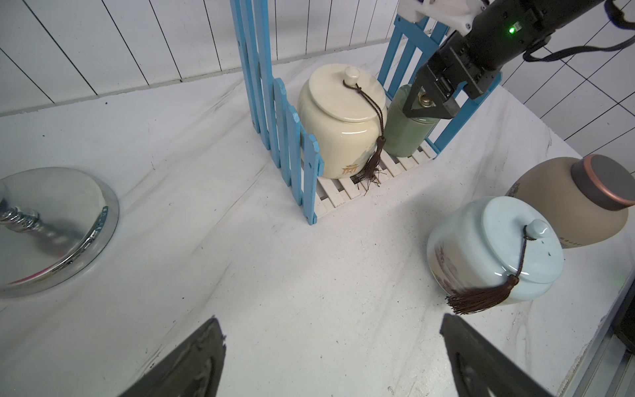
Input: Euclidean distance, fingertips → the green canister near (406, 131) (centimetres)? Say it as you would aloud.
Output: Thirty-two centimetres
